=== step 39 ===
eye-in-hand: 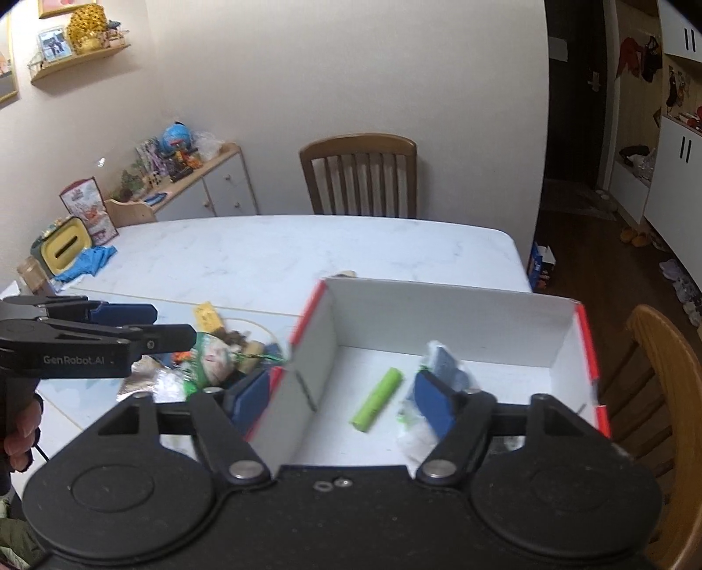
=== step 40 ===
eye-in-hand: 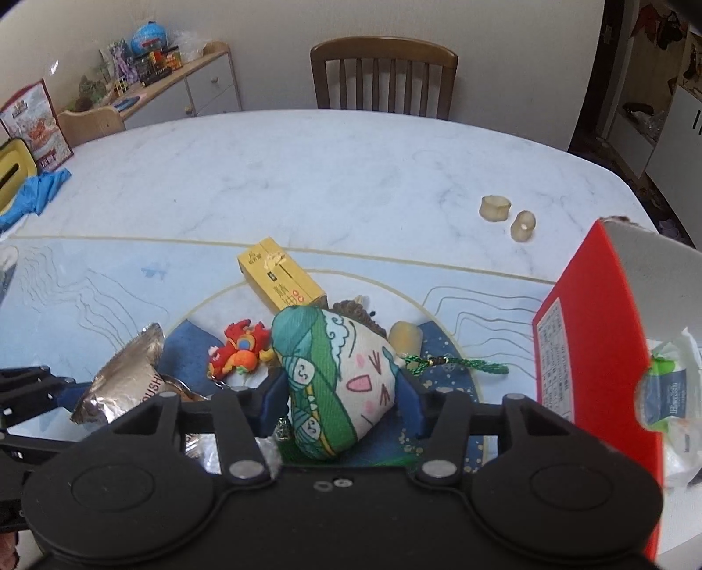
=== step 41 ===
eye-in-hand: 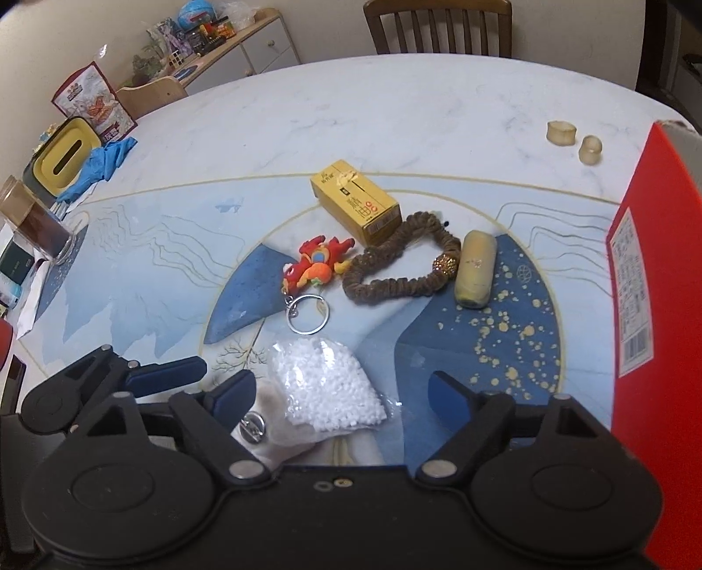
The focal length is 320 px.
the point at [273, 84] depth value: 447 mm
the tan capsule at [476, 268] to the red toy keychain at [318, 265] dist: 103 mm
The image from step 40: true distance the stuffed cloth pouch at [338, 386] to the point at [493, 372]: 131 mm
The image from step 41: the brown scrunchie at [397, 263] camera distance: 220 mm
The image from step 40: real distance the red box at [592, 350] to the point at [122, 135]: 810 mm
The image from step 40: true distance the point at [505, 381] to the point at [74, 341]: 374 mm
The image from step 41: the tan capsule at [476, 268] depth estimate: 185 mm
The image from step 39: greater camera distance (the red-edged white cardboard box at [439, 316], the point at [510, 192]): the point at [510, 192]
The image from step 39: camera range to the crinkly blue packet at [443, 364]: 304 mm
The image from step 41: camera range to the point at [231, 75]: 719 mm
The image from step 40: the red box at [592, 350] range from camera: 137 mm
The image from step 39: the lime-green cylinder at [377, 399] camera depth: 337 mm
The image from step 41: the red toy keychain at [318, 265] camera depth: 220 mm
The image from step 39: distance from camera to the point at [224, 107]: 1196 mm
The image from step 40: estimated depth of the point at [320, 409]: 125 mm
